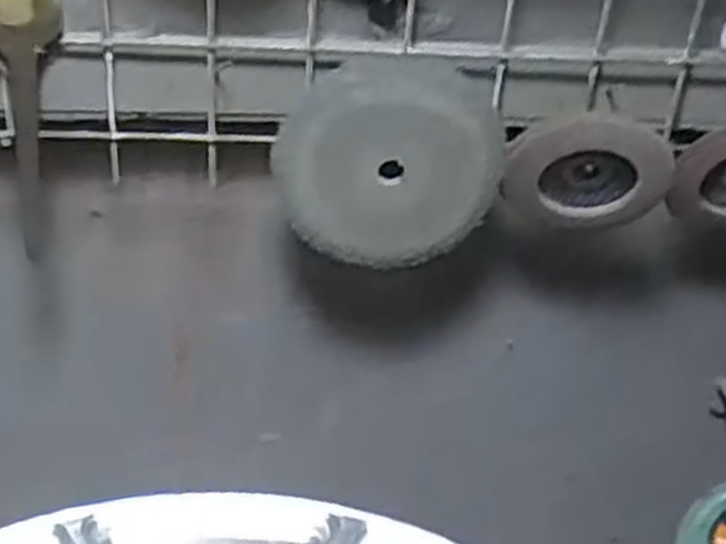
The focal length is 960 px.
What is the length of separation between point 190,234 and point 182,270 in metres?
0.029

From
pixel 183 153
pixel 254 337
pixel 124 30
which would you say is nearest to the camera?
pixel 124 30

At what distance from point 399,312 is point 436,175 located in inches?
5.60

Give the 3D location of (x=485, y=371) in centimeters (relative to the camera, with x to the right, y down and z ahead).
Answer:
(9.0, 7.4, 71.0)

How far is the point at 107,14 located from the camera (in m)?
0.493

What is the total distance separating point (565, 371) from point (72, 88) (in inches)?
16.16

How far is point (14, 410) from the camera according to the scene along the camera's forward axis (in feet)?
2.267

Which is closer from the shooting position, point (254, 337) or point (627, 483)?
point (254, 337)

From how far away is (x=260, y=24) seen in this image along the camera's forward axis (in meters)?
0.507

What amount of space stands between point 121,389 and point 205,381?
62 millimetres

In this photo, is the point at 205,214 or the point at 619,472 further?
the point at 619,472

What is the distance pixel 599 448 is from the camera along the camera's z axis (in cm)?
75.7

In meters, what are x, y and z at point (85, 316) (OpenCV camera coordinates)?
(-0.185, 0.029, 0.642)

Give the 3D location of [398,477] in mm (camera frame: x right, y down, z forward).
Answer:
(28, 163, 763)

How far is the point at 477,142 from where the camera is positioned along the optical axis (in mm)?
536

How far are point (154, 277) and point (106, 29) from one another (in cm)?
18.6

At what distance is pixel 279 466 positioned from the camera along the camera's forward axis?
737mm

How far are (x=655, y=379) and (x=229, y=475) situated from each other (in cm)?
33.0

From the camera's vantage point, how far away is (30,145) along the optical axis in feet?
1.693

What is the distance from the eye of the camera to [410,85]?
0.515 metres

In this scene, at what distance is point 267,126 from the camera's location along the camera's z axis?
20.71 inches

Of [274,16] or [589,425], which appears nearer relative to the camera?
[274,16]

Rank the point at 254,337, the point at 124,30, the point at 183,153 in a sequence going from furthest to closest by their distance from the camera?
1. the point at 254,337
2. the point at 183,153
3. the point at 124,30
